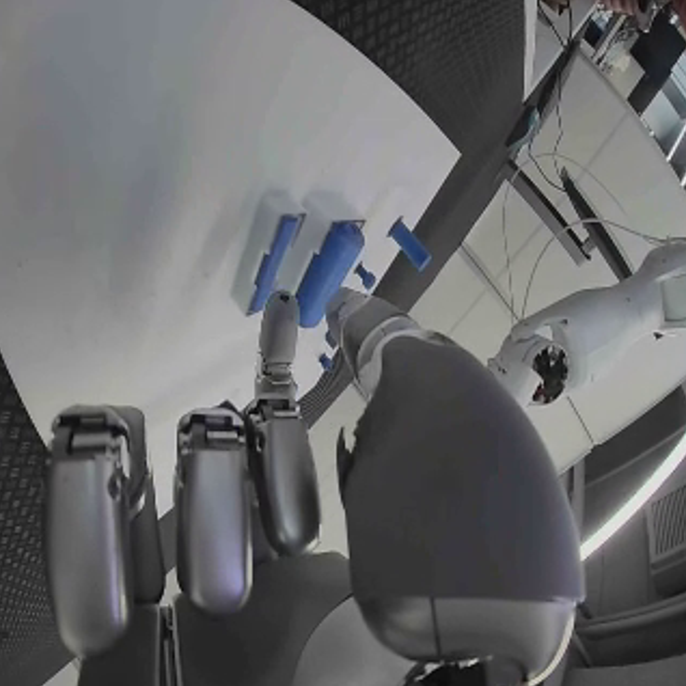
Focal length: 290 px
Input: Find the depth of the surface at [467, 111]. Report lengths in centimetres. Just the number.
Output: 24.2
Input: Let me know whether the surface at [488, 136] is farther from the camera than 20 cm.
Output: Yes
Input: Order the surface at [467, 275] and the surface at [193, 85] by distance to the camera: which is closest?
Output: surface at [193, 85]
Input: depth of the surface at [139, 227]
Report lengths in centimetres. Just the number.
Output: 7.9
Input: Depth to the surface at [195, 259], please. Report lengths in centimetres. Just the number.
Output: 11.1
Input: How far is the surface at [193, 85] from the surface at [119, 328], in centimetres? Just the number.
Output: 7.8
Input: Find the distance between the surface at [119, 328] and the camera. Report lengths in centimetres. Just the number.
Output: 9.4
